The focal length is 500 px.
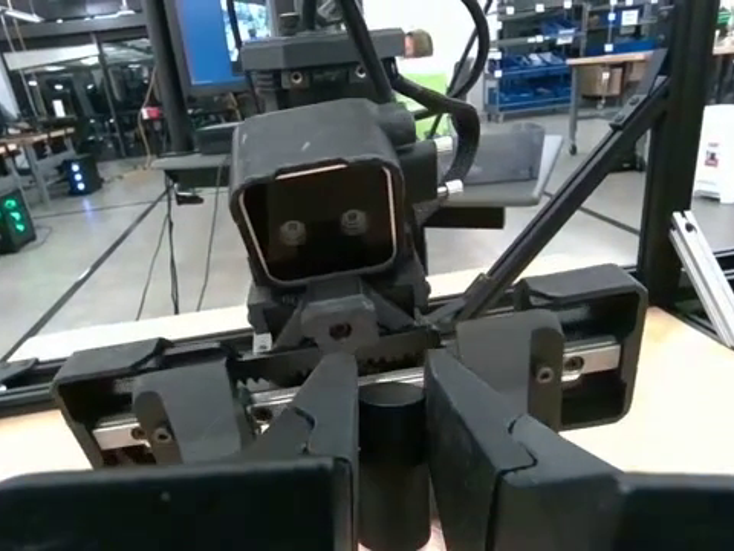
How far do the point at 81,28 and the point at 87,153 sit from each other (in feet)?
3.821

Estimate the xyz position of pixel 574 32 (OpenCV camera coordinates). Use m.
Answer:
(1.912, -2.241, 4.653)

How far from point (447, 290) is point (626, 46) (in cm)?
511.4

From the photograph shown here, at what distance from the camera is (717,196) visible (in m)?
3.205

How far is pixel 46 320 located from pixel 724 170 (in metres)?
4.120

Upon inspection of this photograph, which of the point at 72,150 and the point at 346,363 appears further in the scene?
the point at 72,150

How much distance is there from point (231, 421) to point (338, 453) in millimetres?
85

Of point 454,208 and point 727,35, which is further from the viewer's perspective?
point 727,35

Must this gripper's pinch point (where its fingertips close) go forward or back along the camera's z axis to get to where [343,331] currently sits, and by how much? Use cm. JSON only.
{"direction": "forward", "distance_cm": 5.0}

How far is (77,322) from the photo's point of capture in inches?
102.43

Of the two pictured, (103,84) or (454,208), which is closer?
(454,208)

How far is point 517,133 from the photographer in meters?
0.874

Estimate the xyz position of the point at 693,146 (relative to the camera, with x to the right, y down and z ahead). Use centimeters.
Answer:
(31.7, -12.6, 49.3)

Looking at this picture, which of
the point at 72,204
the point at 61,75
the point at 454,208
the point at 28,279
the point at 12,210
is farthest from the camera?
the point at 72,204

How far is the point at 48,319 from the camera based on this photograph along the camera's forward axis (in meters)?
2.679

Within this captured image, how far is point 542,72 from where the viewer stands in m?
4.776

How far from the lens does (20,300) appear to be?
294.3cm

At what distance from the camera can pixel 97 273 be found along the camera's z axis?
129.61 inches

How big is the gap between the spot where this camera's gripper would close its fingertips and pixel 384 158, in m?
0.061

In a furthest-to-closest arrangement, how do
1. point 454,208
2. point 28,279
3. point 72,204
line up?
1. point 72,204
2. point 28,279
3. point 454,208

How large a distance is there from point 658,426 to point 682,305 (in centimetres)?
21.7

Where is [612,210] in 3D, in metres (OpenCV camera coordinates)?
(1.574, -0.417, 3.241)

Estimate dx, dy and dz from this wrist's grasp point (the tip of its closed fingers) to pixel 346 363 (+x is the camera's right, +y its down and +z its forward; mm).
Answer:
(-10, -3, -14)

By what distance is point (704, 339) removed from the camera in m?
0.485

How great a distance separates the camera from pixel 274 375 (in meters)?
0.160

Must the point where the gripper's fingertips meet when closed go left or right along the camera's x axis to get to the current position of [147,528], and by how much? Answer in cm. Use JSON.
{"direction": "left", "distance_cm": 2.2}

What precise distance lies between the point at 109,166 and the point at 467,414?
5939mm
